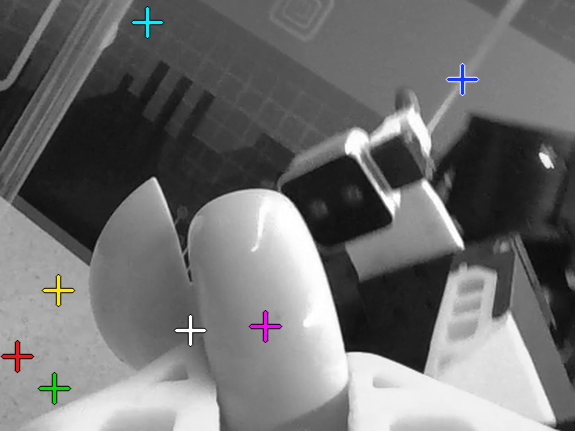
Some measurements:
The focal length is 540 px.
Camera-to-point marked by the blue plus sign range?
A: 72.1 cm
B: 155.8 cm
A
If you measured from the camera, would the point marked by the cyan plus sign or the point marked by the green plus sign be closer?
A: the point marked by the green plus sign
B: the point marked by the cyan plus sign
A
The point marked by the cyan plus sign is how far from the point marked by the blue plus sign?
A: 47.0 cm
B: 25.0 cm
A
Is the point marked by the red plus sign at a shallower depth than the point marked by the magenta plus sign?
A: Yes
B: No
B
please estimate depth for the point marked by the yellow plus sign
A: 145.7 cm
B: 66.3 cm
B
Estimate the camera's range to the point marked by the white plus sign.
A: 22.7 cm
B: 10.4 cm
B
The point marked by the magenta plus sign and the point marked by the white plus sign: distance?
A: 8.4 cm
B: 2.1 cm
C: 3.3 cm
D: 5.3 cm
C
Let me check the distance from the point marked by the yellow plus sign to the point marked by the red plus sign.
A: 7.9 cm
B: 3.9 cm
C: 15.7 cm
C
